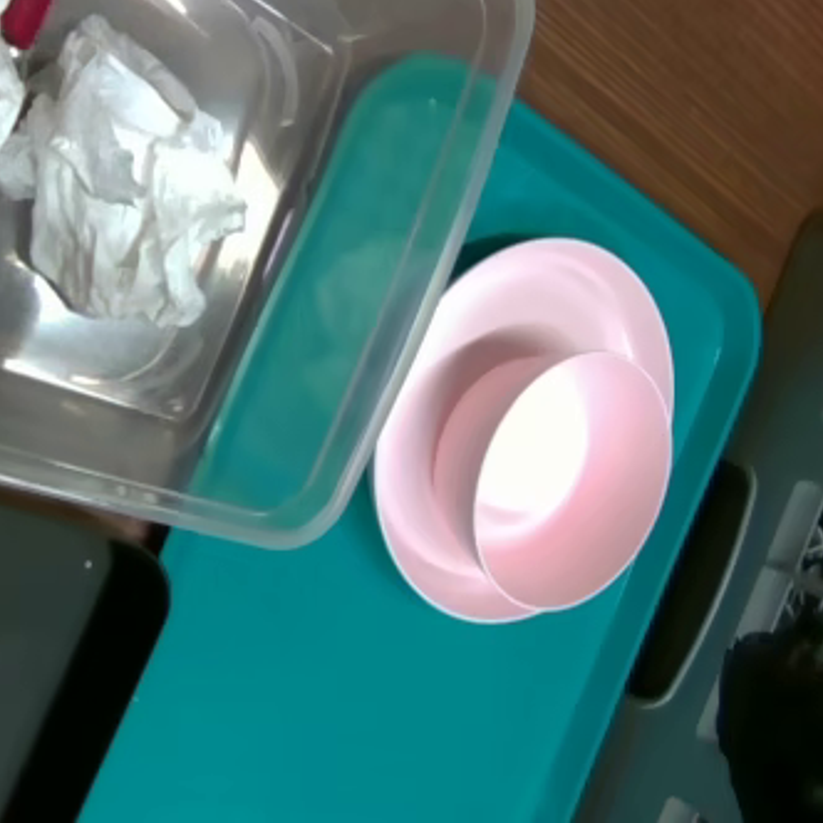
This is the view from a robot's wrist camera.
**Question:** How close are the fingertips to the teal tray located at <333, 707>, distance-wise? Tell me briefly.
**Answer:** The distance separating the teal tray located at <333, 707> from the fingertips is 30.9 cm.

